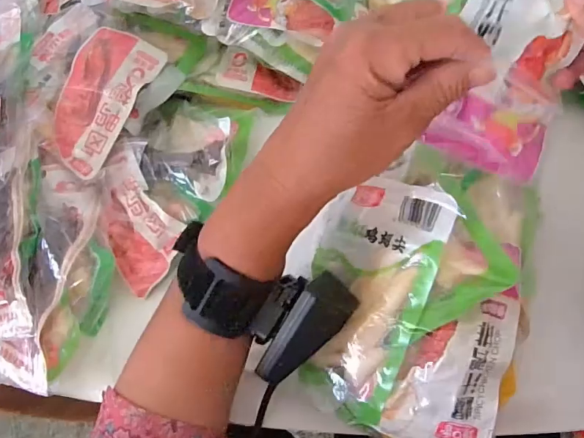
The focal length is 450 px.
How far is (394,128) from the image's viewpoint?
0.642 feet

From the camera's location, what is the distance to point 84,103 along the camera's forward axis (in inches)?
14.11

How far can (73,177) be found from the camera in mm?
360

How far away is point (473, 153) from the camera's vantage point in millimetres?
247

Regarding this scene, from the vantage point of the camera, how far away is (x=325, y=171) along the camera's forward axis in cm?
20.8

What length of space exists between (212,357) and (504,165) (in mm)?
199

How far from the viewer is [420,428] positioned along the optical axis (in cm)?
22.5

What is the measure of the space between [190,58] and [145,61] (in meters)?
0.045

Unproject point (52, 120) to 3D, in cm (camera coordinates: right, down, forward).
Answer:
(-21.8, -9.3, 36.2)

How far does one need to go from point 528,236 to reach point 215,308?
0.645 feet

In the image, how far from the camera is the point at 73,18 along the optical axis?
0.392 meters

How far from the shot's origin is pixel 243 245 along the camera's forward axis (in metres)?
0.218

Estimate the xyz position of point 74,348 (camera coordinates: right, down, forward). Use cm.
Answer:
(-17.6, 9.9, 32.1)

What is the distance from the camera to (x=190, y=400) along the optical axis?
0.769 ft

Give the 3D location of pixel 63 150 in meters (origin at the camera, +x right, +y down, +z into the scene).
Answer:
(-0.202, -0.064, 0.360)

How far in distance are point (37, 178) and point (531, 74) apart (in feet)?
1.313
